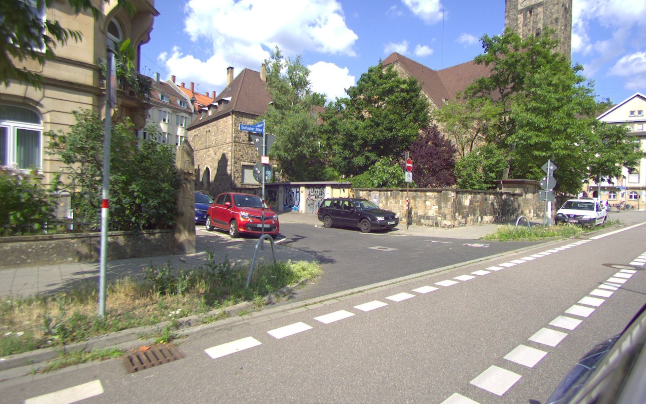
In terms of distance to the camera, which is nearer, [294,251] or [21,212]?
[21,212]

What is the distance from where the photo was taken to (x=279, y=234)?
13.4 metres

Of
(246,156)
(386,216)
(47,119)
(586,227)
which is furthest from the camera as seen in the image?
(246,156)

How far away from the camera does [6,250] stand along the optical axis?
6.01 metres

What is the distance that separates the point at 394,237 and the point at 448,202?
4.42 meters

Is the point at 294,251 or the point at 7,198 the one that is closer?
the point at 7,198

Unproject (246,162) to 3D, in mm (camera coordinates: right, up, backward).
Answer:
(-7535, 3594, -34686)

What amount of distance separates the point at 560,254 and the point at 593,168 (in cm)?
1880

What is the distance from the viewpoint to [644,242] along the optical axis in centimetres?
1201

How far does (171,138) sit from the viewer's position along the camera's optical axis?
60465 mm

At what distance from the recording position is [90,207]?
6.99 metres

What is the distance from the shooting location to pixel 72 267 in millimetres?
6212

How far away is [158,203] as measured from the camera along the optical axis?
26.4 ft

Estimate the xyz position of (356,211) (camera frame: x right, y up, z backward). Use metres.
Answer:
(1.71, -0.60, -15.18)

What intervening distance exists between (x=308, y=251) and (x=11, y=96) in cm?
1014

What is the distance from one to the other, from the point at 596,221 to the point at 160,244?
19.9 meters

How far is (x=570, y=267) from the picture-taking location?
7.53 meters

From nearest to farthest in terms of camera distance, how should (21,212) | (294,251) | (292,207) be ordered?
(21,212) < (294,251) < (292,207)

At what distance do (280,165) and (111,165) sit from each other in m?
26.0

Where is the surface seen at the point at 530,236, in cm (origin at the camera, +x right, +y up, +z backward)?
(803, -139, -1269)

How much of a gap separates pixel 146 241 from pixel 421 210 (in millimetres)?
13199

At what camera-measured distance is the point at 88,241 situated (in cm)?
680
